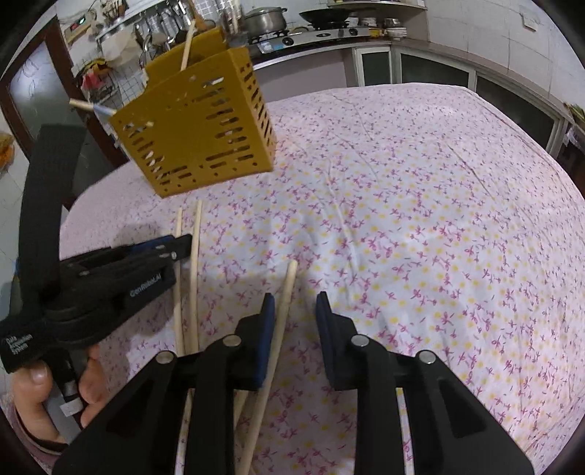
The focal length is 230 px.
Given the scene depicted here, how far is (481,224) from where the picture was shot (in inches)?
5.04

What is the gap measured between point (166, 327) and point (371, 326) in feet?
0.47

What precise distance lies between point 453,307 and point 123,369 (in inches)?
9.87

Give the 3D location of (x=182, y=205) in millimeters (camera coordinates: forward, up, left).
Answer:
(223, 38, 120)

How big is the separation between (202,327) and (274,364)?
0.06 metres

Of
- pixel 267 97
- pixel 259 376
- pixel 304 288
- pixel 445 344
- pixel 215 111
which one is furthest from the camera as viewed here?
pixel 267 97

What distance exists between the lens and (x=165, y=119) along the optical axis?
165mm

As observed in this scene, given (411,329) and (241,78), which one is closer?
(411,329)

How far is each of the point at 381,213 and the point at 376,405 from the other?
0.444ft

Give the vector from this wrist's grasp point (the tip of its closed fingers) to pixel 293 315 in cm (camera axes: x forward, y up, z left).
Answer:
(0.1, -0.9, 0.1)

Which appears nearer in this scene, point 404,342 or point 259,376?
point 259,376

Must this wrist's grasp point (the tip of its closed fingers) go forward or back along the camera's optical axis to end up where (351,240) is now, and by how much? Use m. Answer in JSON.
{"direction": "forward", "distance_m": 0.021}

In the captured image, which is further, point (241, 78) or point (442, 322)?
point (241, 78)

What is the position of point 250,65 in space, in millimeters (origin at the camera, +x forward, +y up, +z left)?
(178, 179, 44)

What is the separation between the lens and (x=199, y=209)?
210mm

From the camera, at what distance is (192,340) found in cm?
13.3

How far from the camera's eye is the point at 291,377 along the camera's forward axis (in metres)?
0.11

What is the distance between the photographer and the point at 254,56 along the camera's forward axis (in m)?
0.79

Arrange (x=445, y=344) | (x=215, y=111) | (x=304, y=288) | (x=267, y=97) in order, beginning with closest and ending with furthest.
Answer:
(x=445, y=344), (x=304, y=288), (x=215, y=111), (x=267, y=97)

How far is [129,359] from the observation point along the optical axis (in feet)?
0.43

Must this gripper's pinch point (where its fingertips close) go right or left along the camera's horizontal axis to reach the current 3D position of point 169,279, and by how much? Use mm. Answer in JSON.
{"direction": "left", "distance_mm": 59}

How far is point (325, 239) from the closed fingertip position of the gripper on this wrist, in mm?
51

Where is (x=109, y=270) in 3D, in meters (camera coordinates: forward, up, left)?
(0.068, -0.012, 0.074)

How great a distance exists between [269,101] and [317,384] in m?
1.10

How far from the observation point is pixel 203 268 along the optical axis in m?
0.17

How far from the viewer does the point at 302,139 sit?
0.24 m

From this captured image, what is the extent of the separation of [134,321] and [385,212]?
22.7 centimetres
